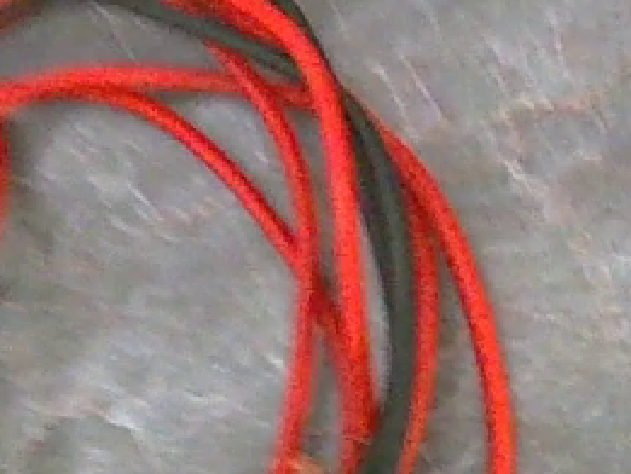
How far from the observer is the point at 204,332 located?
0.468 feet

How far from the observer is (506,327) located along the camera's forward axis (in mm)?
128

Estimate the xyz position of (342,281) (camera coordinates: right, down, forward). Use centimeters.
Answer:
(0.4, 0.6, 13.1)

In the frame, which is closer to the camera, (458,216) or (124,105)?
(458,216)

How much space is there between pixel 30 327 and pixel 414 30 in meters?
0.077

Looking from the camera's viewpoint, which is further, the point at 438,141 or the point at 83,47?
the point at 83,47

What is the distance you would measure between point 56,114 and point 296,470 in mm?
74

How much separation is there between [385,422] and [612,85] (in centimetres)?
5.5

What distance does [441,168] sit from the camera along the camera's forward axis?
0.137 m

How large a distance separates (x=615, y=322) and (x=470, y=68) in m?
0.042

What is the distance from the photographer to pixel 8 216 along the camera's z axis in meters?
0.159

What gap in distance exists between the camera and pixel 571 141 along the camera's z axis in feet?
0.433

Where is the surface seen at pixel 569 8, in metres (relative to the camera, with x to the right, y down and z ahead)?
(0.035, -0.032, 0.137)

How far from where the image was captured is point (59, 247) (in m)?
0.154

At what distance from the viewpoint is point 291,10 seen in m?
0.148

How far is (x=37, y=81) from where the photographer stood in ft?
0.508

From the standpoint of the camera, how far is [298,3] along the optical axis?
15.1cm

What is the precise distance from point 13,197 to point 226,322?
0.047 metres

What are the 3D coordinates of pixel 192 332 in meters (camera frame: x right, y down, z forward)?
(-0.019, 0.015, 0.143)

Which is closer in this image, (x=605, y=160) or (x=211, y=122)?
(x=605, y=160)

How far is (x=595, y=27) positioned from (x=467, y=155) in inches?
0.97
